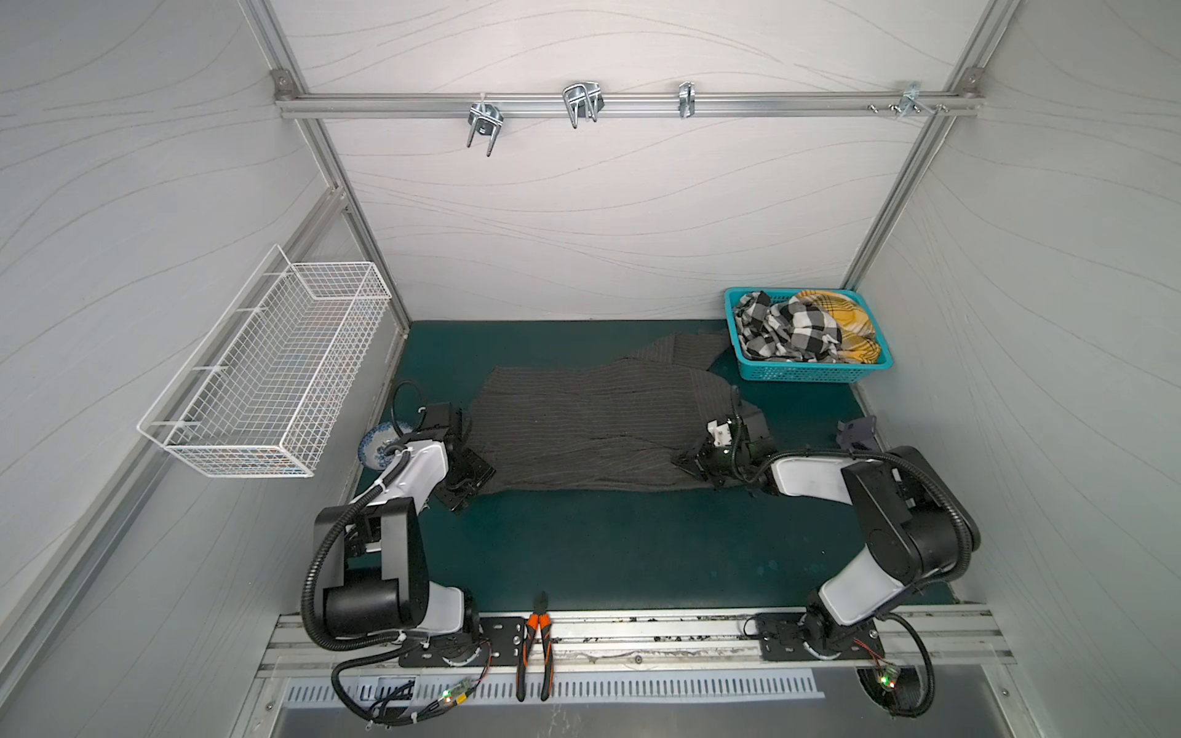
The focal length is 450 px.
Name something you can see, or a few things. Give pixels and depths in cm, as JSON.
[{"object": "orange black pliers", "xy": [540, 620], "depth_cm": 76.3}, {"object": "teal plastic basket", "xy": [756, 369], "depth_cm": 105.7}]
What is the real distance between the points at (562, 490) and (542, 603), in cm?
20.9
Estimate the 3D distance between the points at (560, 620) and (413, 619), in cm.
41.4
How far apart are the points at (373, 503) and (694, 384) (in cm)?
77.8
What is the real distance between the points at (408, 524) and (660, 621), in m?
0.528
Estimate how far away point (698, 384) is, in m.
1.092
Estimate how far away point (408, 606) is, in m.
0.433
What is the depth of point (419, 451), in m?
0.608
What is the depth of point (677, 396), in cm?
107.5
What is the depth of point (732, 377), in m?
1.111
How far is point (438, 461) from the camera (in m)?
0.627
